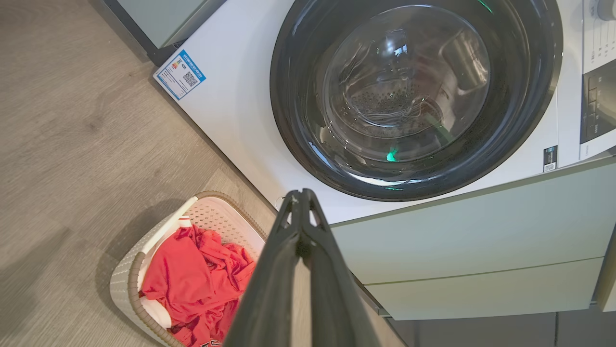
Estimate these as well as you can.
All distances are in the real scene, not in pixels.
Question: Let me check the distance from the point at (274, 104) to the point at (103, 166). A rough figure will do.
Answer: 337 mm.

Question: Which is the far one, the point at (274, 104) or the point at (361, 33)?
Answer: The point at (274, 104).

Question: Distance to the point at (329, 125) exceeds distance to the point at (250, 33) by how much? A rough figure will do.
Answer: 80 mm.

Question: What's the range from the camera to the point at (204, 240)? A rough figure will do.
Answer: 468 mm.

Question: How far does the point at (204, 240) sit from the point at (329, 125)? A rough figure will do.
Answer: 345 mm.

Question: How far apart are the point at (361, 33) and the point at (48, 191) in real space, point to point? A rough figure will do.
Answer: 564 mm.

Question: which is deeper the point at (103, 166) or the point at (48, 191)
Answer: The point at (103, 166).

